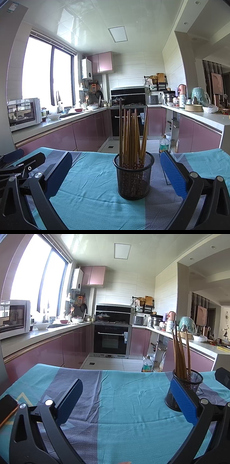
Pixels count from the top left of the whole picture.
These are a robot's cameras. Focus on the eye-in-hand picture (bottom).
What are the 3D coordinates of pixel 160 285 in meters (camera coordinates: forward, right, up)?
(2.173, 1.069, 1.561)

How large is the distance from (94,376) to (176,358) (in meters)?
0.265

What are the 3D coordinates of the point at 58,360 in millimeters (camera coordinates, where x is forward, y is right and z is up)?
(946, -543, -107)

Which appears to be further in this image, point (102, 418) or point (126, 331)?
point (126, 331)

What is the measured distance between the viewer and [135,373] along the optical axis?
1.312 ft

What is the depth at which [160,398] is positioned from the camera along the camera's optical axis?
0.272 meters

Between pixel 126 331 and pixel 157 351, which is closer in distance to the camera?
pixel 157 351

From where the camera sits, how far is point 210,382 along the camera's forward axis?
321mm

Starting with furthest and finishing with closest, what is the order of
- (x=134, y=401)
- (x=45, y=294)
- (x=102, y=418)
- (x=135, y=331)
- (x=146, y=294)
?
1. (x=146, y=294)
2. (x=135, y=331)
3. (x=45, y=294)
4. (x=134, y=401)
5. (x=102, y=418)

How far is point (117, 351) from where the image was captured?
247.8 cm

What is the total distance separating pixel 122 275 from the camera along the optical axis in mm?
2436

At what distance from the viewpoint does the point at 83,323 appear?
174.6cm

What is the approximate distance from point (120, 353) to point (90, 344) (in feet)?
2.364

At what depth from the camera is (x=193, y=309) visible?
104.44 inches

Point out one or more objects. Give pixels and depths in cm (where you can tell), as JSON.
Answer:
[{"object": "oven", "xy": [111, 339], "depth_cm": 239.6}, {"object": "cup", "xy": [193, 384], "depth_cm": 18.5}, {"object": "water bottle", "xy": [146, 365]}]

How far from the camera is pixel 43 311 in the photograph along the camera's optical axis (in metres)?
1.219

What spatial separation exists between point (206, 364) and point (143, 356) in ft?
6.081

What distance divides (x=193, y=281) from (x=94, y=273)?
2.677 m
